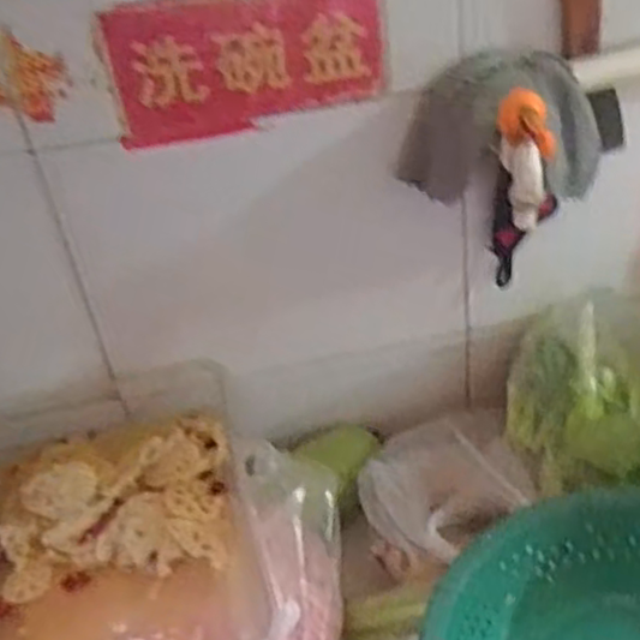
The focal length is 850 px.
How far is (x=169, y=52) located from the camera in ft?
2.018

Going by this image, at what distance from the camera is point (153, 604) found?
2.035ft

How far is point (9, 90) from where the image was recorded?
2.017 feet

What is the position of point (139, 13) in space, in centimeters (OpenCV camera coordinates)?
(-12.5, -21.4, 59.9)

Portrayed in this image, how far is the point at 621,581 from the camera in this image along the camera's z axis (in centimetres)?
62.1

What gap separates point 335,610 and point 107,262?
335 mm

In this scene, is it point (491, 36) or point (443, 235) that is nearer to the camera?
point (491, 36)

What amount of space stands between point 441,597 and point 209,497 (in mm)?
203

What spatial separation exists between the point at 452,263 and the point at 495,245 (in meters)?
0.049

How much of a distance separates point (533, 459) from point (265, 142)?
354 millimetres

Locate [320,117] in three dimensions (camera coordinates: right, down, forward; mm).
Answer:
(0, -160, 668)

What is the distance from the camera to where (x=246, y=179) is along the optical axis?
699 mm

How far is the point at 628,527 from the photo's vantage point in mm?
624

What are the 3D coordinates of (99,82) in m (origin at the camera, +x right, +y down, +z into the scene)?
(-0.159, -0.172, 0.623)

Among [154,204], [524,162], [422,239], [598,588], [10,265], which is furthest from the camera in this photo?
[10,265]

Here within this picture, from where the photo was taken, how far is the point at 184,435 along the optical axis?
740mm

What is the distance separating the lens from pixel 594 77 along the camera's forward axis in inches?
26.23

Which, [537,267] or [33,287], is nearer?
[537,267]

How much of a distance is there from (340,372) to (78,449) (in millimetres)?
257

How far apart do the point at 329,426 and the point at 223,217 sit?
0.884 feet

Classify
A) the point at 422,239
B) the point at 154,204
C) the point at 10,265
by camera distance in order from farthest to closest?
the point at 10,265
the point at 422,239
the point at 154,204

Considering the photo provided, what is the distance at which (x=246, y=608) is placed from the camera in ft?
1.984

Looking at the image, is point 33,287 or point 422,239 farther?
point 33,287
